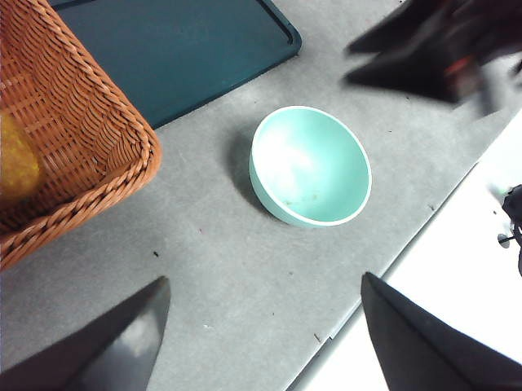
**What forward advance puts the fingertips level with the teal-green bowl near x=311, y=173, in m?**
about 0.277m

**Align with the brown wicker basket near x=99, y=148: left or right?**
left

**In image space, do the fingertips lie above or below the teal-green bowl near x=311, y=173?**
below

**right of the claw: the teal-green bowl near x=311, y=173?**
yes

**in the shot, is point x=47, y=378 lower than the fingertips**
yes

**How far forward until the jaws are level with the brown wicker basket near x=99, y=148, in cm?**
about 19.2cm

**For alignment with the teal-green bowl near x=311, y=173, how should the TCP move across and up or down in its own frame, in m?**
right: 0.046m, then down: 0.045m

